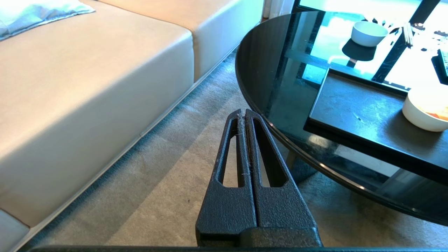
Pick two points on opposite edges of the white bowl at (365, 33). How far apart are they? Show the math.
True span: about 10.6 cm
Endpoints: (352, 30), (383, 38)
Span in pixels = sqrt((383 - 352)^2 + (38 - 30)^2) = 32 px
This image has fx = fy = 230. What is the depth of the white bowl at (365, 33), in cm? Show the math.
Depth = focal length * true span / span in pixels = 230 * 10.6 / 32 = 76.2 cm
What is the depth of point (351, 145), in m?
0.504
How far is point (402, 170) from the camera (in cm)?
46.5
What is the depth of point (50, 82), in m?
0.615
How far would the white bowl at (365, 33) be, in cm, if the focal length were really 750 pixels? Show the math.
Depth = focal length * true span / span in pixels = 750 * 10.6 / 32 = 248.4 cm
